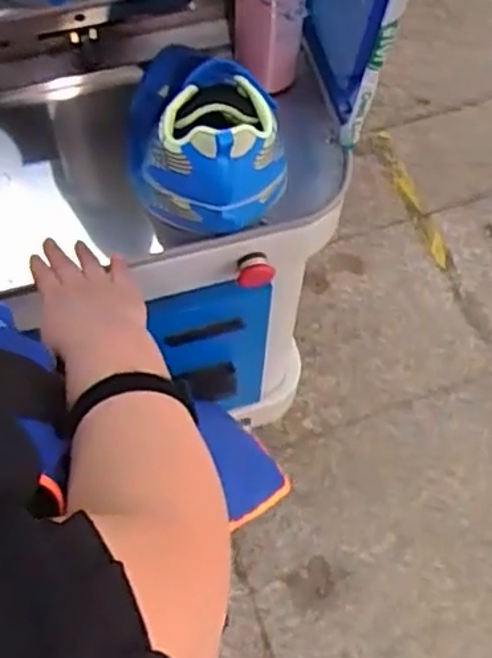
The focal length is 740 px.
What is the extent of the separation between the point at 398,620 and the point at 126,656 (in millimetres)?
1195

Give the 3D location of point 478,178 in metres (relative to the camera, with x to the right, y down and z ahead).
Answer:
(0.518, -0.337, 1.637)

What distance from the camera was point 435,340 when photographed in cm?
150.8

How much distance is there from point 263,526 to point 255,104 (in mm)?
932

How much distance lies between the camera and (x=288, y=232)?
0.703 metres

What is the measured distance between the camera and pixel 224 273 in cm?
73.4

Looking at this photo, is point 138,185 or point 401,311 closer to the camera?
point 138,185

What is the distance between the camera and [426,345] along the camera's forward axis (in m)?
1.503

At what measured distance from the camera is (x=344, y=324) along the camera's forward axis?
1.519 meters

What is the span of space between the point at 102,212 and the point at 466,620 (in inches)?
37.53

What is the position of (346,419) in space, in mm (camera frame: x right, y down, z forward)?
(196, 175, 1452)

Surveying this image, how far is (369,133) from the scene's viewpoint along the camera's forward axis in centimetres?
168.2

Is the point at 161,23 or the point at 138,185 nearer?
the point at 138,185

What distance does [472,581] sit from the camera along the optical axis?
4.348 ft

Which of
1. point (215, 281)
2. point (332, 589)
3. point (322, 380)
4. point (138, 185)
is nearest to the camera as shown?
point (138, 185)

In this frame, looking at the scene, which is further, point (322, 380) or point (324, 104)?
point (322, 380)

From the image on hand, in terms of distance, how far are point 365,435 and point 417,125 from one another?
0.742 metres

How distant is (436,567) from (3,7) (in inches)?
45.02

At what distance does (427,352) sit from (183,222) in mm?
940

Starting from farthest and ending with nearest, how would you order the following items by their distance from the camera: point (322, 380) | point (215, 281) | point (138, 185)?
point (322, 380), point (215, 281), point (138, 185)

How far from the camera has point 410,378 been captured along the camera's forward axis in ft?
4.848

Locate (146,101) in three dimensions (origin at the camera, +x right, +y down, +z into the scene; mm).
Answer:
(-99, -227, 734)

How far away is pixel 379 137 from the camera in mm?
1673
